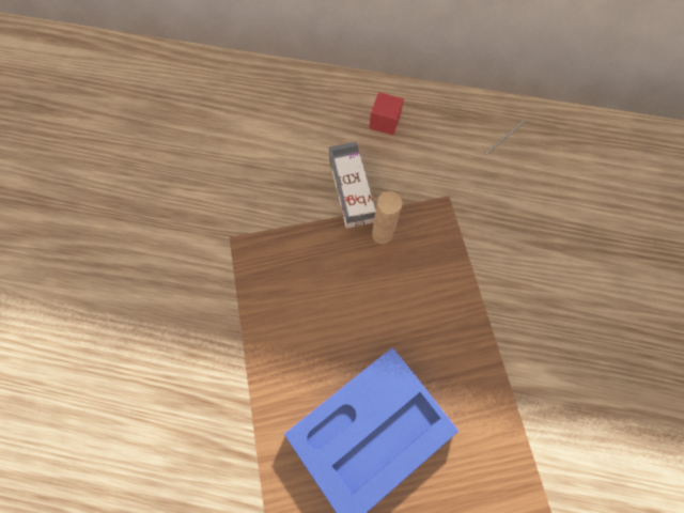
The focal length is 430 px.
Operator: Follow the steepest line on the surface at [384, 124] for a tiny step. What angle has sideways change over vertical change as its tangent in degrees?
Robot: 0
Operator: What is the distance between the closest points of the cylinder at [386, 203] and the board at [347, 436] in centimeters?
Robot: 12.0
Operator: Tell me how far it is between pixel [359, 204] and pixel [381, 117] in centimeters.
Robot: 12.1
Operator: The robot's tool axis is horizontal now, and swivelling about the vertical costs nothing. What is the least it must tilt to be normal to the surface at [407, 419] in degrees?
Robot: 90
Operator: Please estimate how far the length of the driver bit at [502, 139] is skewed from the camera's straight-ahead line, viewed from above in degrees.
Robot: 48
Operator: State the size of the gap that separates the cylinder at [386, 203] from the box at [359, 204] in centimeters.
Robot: 0.5
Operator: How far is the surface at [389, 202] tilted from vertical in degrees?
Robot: 90
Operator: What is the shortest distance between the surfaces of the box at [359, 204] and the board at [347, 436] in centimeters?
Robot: 14.7
